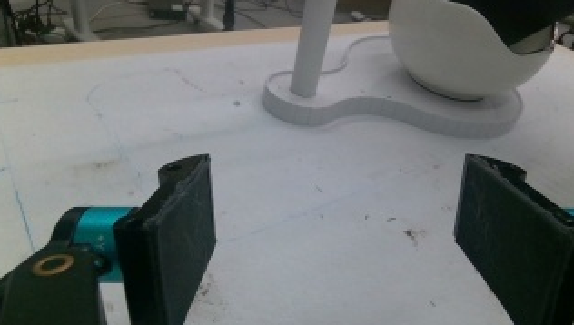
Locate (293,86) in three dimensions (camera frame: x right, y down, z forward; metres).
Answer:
(0.005, -0.056, 0.296)

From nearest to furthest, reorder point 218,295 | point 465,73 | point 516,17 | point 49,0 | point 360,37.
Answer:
point 218,295 < point 516,17 < point 465,73 < point 360,37 < point 49,0

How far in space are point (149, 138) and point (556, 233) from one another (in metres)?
0.226

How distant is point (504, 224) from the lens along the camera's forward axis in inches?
3.46

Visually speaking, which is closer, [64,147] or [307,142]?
[64,147]

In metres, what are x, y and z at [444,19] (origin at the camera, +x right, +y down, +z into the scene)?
(0.112, -0.102, 0.280)

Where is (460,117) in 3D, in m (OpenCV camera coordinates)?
(0.139, -0.036, 0.312)

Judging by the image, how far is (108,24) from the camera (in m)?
1.843

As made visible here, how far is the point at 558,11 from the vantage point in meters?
0.260

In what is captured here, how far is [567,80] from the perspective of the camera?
18.36 inches

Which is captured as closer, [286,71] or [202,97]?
[202,97]

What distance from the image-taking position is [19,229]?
18.4 centimetres

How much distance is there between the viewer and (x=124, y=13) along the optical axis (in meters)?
1.968

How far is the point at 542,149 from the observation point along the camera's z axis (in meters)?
0.321

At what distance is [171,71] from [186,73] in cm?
1.1

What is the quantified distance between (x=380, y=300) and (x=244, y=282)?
6.5 cm

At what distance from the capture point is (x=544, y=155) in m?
0.315

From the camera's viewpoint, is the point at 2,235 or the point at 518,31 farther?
the point at 518,31

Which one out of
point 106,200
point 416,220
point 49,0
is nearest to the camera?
point 106,200

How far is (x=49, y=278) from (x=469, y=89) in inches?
12.45

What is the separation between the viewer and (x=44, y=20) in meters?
1.711

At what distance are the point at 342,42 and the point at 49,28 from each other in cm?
168.2
